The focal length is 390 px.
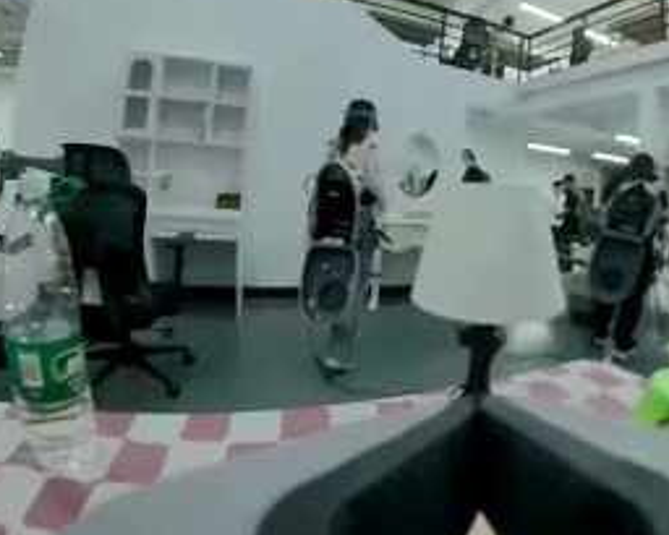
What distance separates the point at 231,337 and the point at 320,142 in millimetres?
1565

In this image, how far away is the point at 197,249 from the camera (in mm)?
2962

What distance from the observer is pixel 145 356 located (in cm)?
196.6

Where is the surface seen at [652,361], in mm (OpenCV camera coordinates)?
(1953, 690, 1971)

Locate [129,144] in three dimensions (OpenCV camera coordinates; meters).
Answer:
(-1.473, -0.804, 2.714)

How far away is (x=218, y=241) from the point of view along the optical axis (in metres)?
2.964

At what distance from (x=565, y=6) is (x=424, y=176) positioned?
579.7cm

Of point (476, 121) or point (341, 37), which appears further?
point (476, 121)

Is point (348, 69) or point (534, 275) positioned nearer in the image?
point (534, 275)

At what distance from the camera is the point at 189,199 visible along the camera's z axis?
2893 millimetres

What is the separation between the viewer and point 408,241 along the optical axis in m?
3.013

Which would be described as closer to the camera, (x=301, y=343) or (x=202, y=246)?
(x=301, y=343)

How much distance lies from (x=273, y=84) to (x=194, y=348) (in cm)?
188.7

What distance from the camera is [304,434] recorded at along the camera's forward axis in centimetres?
53.6

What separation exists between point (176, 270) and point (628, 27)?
5059 millimetres

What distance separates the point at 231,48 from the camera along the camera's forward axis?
269.7 cm

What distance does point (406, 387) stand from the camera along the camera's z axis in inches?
76.95

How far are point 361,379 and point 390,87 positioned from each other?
2329 mm

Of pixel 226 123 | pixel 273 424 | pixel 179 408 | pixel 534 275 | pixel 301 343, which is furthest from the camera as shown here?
pixel 226 123

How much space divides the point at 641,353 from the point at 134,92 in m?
3.889

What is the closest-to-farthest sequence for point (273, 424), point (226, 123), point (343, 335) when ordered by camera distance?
point (273, 424)
point (343, 335)
point (226, 123)

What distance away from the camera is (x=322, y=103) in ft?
9.686

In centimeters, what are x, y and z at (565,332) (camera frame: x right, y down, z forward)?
(167.0, 54.0, 258.5)
